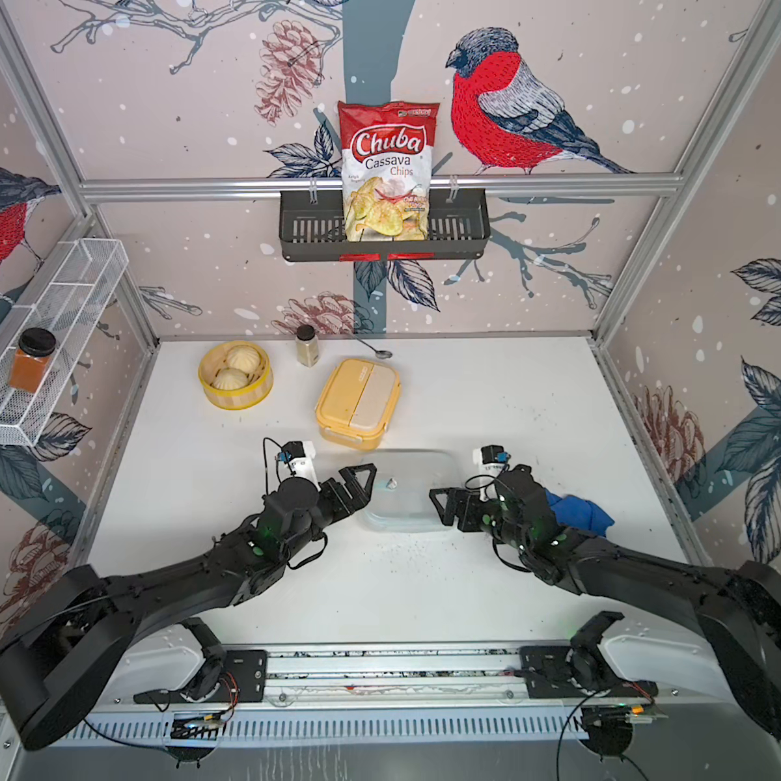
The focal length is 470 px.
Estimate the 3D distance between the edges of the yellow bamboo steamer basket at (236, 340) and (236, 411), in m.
0.172
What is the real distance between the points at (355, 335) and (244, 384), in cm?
34.5
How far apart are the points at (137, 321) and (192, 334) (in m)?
0.138
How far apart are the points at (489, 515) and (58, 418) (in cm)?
81.6
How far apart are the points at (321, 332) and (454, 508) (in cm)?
63.9
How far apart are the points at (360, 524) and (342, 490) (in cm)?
10.2
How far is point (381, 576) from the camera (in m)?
0.859
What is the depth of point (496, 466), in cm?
79.1
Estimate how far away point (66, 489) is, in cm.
92.7
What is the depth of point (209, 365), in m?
1.132
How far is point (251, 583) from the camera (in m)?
0.605
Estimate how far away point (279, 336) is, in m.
1.275
